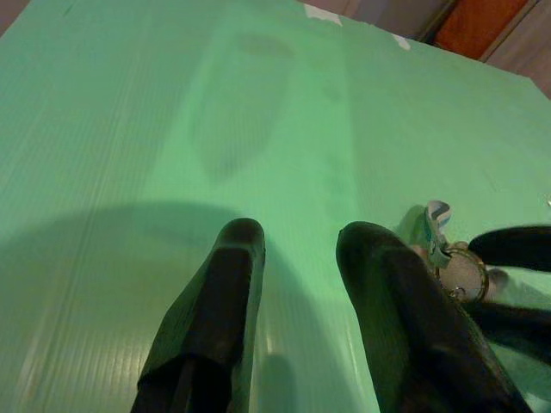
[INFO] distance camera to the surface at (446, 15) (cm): 100.8
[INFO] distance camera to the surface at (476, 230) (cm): 25.6
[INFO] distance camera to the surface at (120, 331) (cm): 13.9
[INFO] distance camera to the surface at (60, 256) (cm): 14.8
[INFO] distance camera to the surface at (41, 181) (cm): 16.6
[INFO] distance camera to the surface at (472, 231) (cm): 25.3
